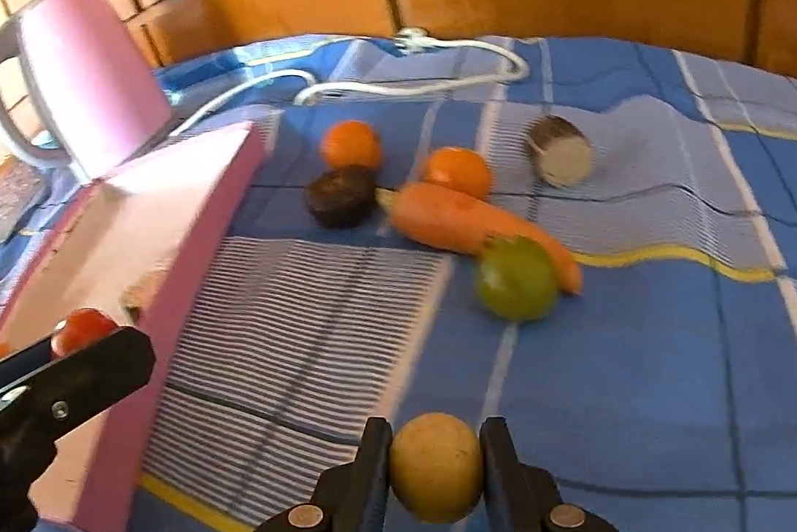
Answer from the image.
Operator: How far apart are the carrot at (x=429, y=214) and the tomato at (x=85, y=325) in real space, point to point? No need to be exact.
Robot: ~6 inches.
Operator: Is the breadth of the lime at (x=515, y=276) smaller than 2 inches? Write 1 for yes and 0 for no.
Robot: 1
